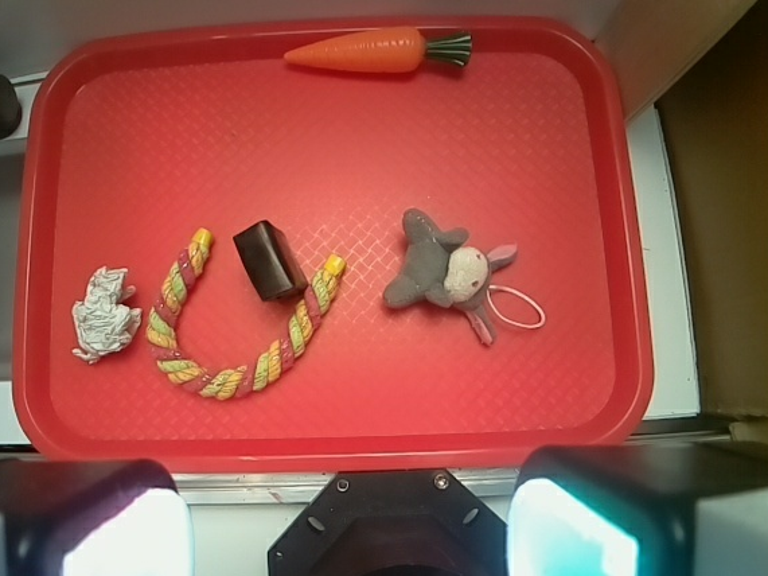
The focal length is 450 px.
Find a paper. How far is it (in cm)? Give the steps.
Location: (104, 312)
Opposite edges: (73, 316), (141, 314)
Apparent span = sqrt((141 - 73)^2 + (316 - 314)^2) = 68 px
True span ≈ 4.4 cm
Distance from the camera = focal length * true span / apparent span = 450 * 4.4 / 68 = 29.1 cm
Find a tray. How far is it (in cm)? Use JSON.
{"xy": [556, 147], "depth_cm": 30.4}
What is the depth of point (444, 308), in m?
0.296
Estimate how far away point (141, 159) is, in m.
0.313
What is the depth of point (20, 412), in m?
0.288
